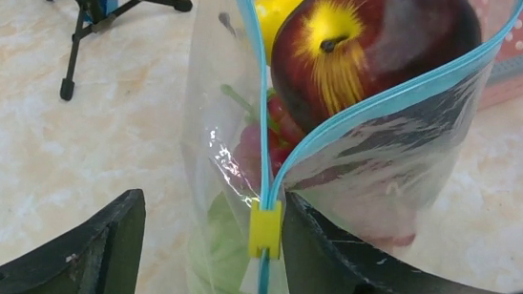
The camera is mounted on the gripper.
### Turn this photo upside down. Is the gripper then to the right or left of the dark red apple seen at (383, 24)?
Right.

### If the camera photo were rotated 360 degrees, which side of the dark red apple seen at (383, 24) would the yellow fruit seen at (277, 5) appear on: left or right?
Left.

